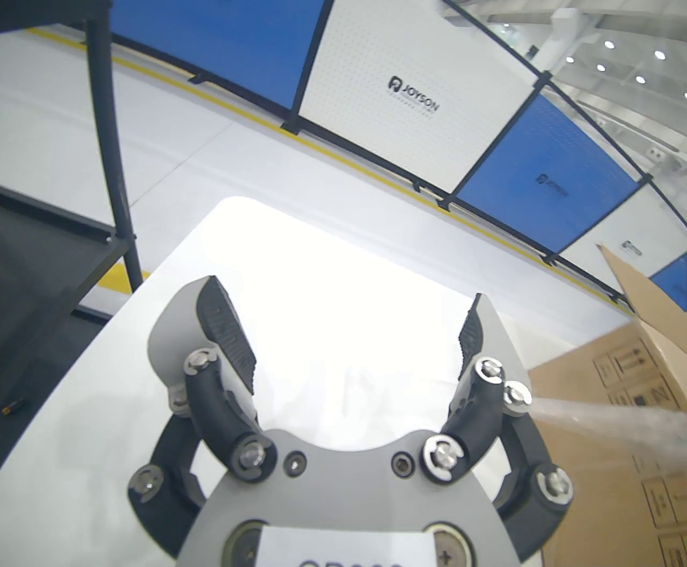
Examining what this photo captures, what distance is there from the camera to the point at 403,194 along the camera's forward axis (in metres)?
2.178

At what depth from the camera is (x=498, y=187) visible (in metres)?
2.271

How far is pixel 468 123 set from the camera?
190.5 cm

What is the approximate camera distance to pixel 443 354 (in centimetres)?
32.0

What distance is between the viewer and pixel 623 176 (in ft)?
6.789

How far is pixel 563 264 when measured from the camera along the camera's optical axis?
2.847m

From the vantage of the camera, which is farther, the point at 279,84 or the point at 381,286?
the point at 279,84

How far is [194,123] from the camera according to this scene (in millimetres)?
1424

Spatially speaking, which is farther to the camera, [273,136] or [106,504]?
[273,136]

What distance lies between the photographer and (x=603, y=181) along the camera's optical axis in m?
2.124

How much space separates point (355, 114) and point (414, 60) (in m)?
0.505

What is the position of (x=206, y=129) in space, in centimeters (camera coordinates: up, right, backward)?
(89.8, -83.6, -144.4)

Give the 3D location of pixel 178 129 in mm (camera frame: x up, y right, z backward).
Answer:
(835, -926, -1326)

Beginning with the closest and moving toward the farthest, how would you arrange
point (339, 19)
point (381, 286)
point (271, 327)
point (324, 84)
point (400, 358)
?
point (271, 327) < point (400, 358) < point (381, 286) < point (339, 19) < point (324, 84)

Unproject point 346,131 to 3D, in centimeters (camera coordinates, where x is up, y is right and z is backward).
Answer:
(118.9, -2.4, -197.8)

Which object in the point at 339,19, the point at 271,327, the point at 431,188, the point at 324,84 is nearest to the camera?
the point at 271,327

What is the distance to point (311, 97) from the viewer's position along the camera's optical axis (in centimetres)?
180.5

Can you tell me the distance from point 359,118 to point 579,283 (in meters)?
3.136

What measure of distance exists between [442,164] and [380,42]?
991mm

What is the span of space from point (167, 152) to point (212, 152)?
230 millimetres

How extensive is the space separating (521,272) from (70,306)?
9.240ft

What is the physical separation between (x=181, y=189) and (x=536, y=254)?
334.3cm

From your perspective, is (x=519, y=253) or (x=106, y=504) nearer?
(x=106, y=504)
